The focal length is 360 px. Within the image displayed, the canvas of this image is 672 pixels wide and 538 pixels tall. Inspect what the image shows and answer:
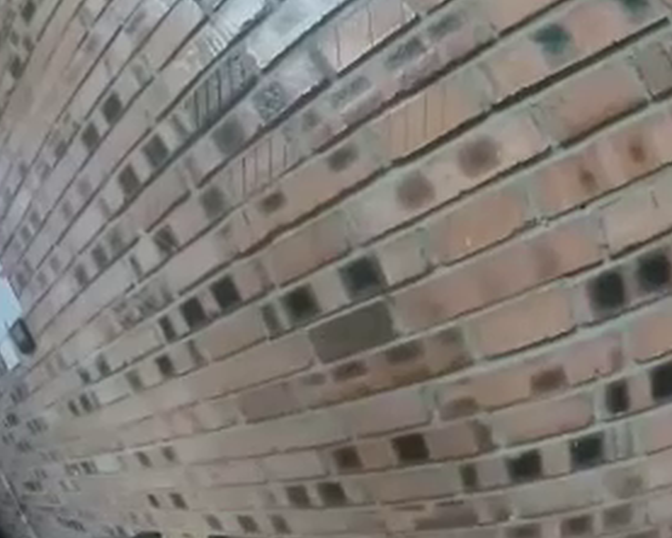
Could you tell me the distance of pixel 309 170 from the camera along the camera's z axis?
471 millimetres

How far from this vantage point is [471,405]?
1.511ft

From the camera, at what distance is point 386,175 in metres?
0.449

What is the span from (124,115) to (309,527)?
2.546 ft

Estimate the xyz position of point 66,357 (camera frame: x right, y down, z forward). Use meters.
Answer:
(-0.621, 0.191, 0.681)

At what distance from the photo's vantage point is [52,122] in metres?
0.568

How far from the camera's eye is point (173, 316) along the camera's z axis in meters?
0.566

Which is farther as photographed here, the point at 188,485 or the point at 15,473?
the point at 15,473

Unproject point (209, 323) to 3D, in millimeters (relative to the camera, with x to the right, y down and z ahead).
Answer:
(-192, 82, 548)

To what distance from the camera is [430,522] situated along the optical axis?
1.625 feet

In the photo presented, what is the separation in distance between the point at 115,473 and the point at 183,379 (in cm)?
45.0

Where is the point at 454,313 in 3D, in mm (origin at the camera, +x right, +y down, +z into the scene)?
(139, 48, 453)

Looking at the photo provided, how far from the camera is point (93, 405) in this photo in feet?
2.254

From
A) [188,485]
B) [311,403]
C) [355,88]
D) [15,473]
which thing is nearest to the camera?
[355,88]

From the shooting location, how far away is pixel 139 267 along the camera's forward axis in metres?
0.569

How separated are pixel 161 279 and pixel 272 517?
48.7 centimetres

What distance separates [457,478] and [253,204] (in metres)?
0.463

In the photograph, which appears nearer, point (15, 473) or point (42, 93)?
point (42, 93)

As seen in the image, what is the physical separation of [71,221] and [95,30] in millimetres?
361

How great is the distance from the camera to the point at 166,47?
0.485 m

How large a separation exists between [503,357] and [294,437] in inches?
12.41

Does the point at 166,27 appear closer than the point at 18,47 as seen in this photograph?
Yes

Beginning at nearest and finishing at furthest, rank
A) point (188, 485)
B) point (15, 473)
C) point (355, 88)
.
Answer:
point (355, 88), point (188, 485), point (15, 473)
